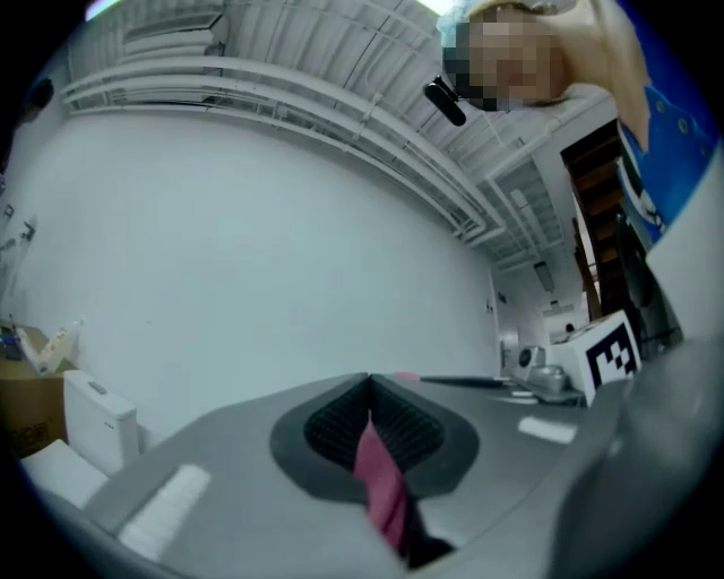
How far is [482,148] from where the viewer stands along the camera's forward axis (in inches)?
45.61

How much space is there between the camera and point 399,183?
1.527 m

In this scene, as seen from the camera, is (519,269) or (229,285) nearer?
(229,285)

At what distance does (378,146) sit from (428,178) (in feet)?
1.781

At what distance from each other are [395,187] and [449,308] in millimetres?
1260

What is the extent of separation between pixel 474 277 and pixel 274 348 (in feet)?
6.740

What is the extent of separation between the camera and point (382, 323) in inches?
40.26

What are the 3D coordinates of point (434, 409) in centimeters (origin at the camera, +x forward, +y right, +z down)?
(5.6, 2.7, 4.8)

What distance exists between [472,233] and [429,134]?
45.88 inches

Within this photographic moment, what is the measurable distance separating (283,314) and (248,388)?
1.227 ft

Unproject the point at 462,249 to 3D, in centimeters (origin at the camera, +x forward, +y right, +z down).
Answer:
(184.1, 112.9, -44.8)

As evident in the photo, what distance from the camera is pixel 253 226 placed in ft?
2.616

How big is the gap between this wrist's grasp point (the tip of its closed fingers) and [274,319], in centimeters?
77.3

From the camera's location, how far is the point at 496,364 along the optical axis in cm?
161.0

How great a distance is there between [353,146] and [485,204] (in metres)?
1.364

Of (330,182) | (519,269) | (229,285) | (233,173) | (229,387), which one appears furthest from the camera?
(519,269)

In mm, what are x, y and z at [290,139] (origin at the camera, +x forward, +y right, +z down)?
(1080, -635, -1228)

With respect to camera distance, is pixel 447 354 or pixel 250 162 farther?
pixel 447 354

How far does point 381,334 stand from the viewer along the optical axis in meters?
0.999

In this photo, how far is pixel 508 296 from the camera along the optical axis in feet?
7.581

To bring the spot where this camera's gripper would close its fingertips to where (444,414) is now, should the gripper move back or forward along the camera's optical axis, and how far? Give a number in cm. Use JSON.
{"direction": "back", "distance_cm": 5.9}

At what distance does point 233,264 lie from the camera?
2.305ft

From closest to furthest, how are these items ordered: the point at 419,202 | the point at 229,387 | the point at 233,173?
the point at 229,387 < the point at 233,173 < the point at 419,202

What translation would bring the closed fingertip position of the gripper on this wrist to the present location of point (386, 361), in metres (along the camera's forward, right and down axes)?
(0.851, 0.109, 0.388)

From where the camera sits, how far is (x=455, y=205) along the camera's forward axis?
1666mm

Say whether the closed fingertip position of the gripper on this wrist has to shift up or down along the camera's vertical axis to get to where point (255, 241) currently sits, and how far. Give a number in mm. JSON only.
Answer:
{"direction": "up", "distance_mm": 293}
